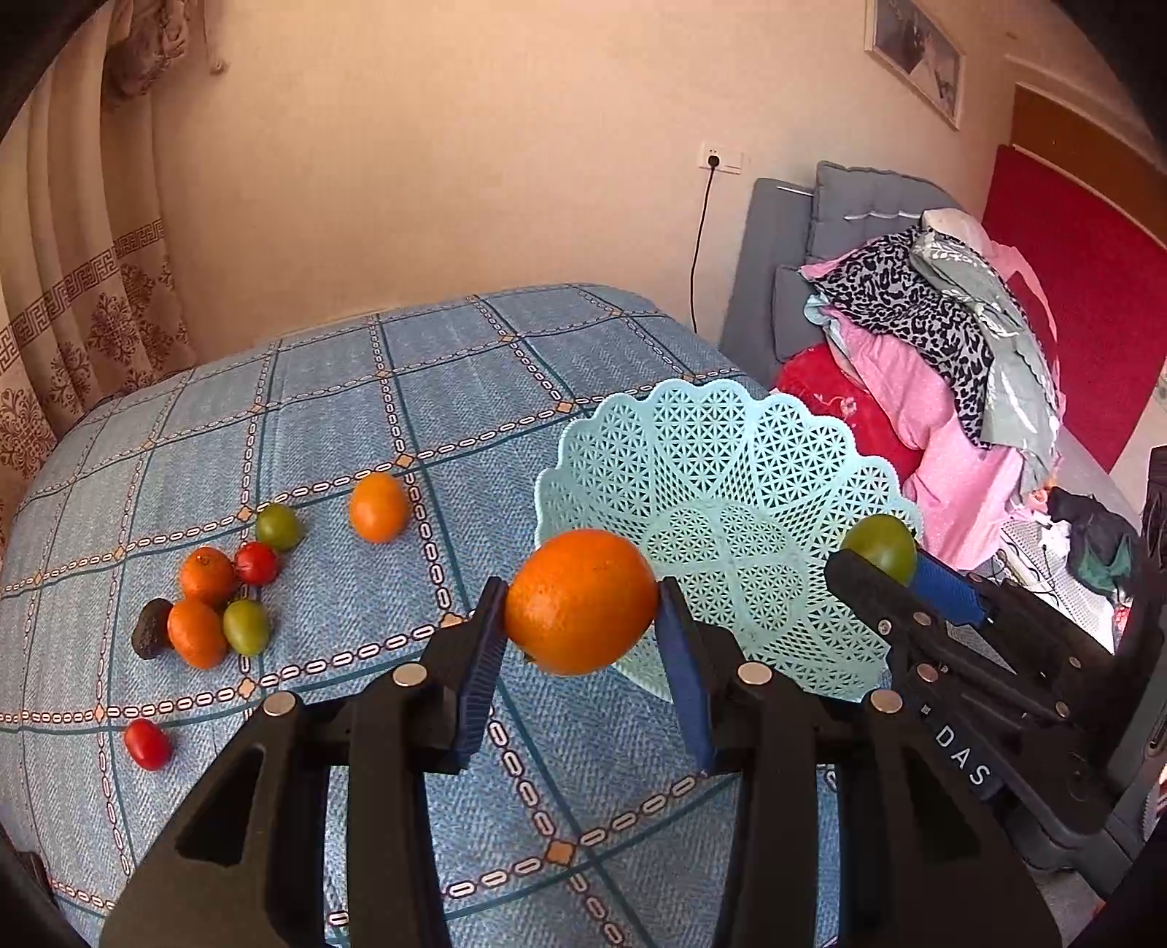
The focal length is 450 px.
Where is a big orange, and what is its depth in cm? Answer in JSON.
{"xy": [581, 600], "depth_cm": 10.7}
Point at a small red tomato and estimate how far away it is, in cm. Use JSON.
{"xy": [257, 564], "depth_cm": 20.7}
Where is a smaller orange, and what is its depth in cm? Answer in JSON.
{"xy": [378, 504], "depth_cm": 23.7}
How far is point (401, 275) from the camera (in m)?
0.992
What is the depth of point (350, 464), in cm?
29.1
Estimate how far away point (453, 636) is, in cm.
9.3
